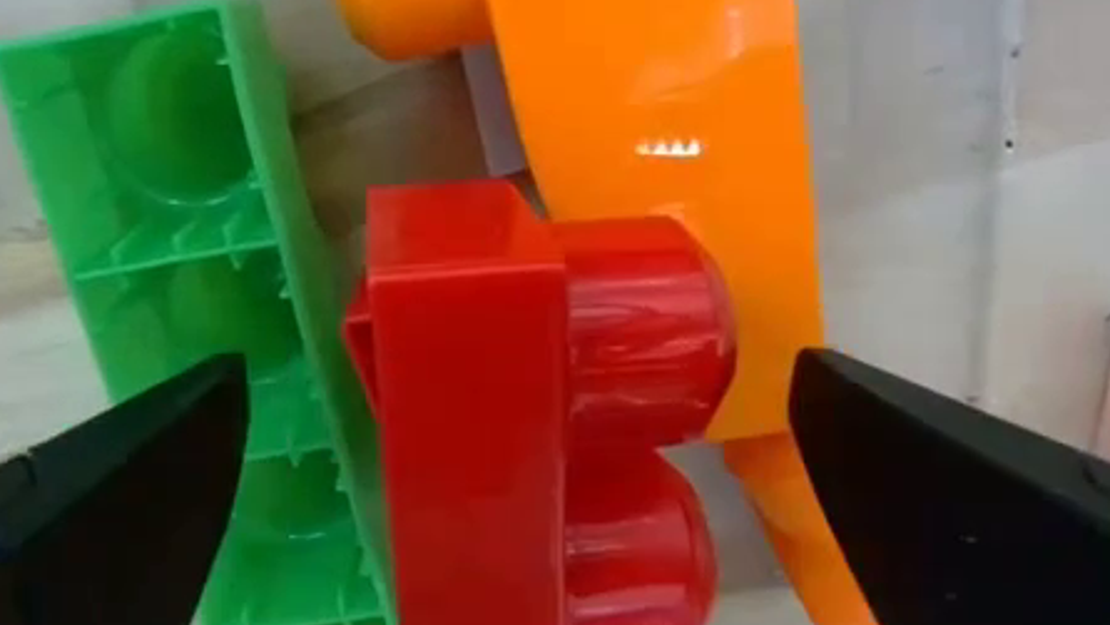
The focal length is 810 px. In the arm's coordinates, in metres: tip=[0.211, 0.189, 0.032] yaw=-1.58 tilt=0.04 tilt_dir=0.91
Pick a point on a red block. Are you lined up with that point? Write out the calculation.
Red block: at (541, 332)
Going straight down, the gripper lands at: (527, 382)
Gap right in the picture: about 0.000 m
Gap up in the picture: about 0.020 m
Picture right, in the arm's axes = (cos(yaw), sin(yaw)) = (cos(-1.58), sin(-1.58)) = (-0.009, -1.000)
Picture up, in the arm's axes = (-sin(yaw), cos(yaw)) = (1.000, -0.009)
Move = gap right * picture right + gap up * picture up = 0.000 * (-0.009, -1.000) + 0.020 * (1.000, -0.009) = (0.020, 0.000) m
Goal = tip + move = (0.211, 0.189) + (0.020, 0.000) = (0.231, 0.189) m
Distance to move = sqrt(0.020^2 + 0.000^2) = 0.02000 m
Lined up (within 0.02 m)? 0.02000 >= 0.02, so no
